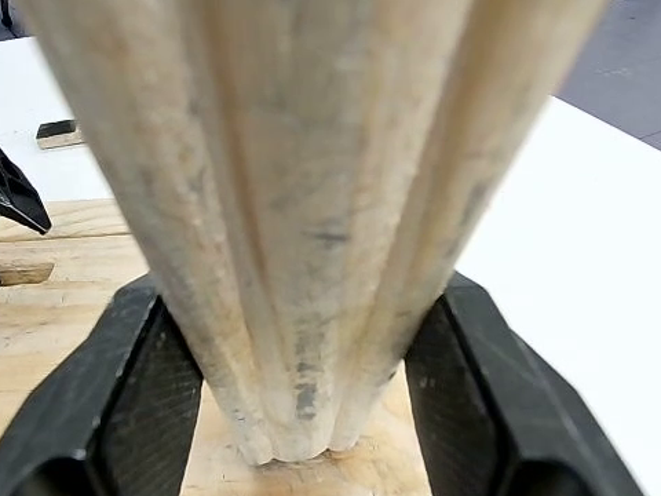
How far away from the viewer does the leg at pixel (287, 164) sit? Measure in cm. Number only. 4.7
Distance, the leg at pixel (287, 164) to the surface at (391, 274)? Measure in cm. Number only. 2.4
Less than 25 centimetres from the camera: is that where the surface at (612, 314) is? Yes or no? yes
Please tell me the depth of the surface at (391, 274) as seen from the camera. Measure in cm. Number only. 6.2
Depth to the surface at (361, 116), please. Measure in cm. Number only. 4.3
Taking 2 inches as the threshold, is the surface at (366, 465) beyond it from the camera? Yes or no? yes
